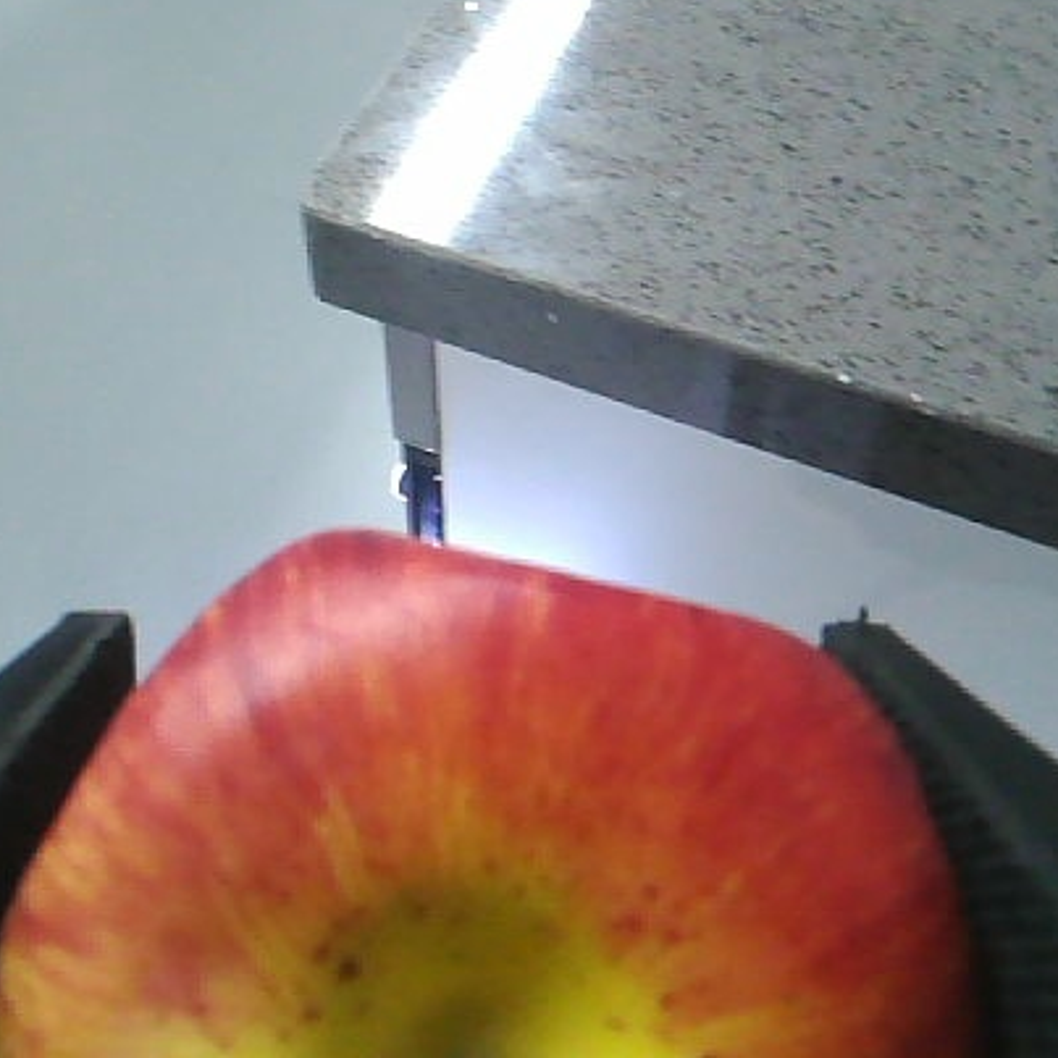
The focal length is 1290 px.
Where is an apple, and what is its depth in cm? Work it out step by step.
Position in the image: (429, 802)
Edge pixels: (72, 795), (920, 795)
Apparent size = 920 - 72 = 848 px
True size ≈ 5.8 cm
Distance from the camera = focal length · true size / apparent size = 1290 · 5.8 / 848 = 8.8 cm
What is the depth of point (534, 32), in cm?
43.4
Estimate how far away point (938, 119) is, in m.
0.405
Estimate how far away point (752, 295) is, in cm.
35.6
